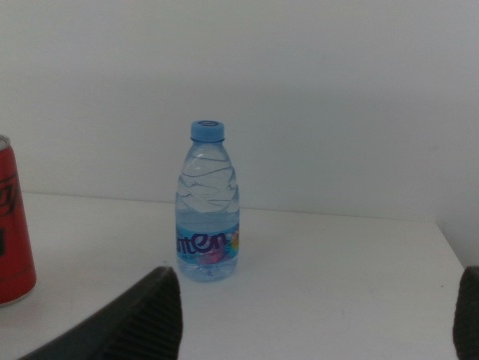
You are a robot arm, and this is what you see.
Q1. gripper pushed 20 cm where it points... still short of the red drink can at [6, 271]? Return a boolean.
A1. True

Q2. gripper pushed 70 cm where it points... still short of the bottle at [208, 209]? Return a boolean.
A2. False

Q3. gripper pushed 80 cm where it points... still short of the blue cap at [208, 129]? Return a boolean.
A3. False

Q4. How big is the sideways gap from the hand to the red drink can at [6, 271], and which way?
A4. 26.6 cm to the left, more or less.

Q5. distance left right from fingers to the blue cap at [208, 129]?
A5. About 9.2 cm to the left, I think.

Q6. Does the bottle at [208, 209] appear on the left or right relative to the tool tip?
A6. My answer: left.

